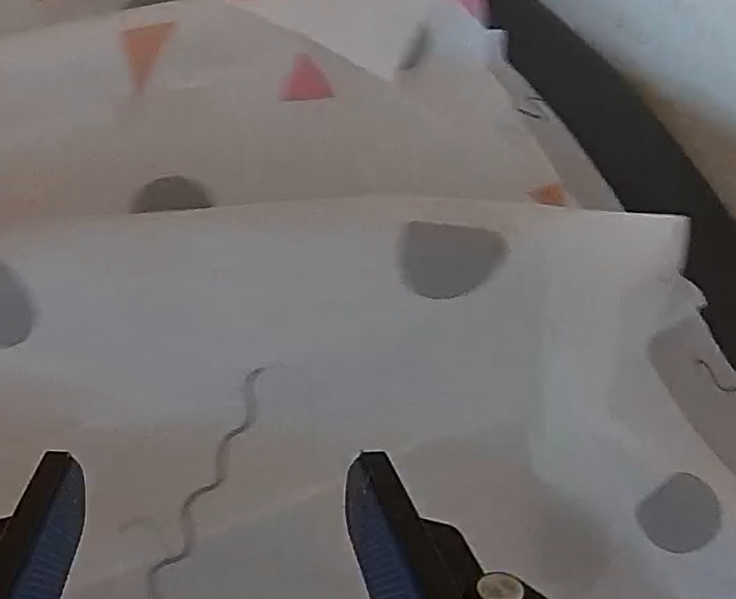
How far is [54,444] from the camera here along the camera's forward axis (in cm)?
17.3

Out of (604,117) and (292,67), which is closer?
(292,67)

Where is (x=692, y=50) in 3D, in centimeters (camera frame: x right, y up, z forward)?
(20.2, 14.2, 32.5)

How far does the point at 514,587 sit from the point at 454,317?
0.348 feet

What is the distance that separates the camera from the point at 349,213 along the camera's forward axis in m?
0.178

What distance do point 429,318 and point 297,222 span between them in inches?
1.82

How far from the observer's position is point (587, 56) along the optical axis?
0.361 m

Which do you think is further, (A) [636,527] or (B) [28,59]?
(B) [28,59]

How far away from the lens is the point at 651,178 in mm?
310

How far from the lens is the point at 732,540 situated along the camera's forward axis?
0.564ft

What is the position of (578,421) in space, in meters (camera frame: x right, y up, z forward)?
(0.064, -0.036, 0.182)

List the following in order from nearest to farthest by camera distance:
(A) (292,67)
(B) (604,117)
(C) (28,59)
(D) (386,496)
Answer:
(D) (386,496) < (C) (28,59) < (A) (292,67) < (B) (604,117)

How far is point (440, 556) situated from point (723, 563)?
14.8 cm

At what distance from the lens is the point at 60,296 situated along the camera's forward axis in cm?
16.7

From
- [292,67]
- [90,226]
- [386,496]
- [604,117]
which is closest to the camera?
[386,496]

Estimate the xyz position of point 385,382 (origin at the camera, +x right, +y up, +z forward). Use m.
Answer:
(0.005, -0.024, 0.189)

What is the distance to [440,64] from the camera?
298mm

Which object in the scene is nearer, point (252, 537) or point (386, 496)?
point (386, 496)

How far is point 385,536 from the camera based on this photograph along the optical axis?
97mm

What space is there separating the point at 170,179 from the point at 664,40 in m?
0.307

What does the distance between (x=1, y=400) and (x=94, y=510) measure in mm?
47

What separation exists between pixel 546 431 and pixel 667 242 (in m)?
0.083

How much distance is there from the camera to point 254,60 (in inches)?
10.15
